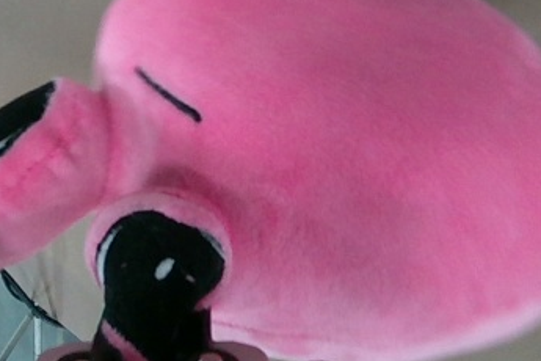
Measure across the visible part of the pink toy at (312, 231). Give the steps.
True size ~ 12.3 cm
Opposite edges: (113, 5), (425, 360)
Size in pixels = sqrt((425 - 113)**2 + (360 - 5)**2) = 473 px
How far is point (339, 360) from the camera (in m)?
0.157
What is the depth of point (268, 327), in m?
0.153
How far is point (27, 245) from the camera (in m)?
0.151
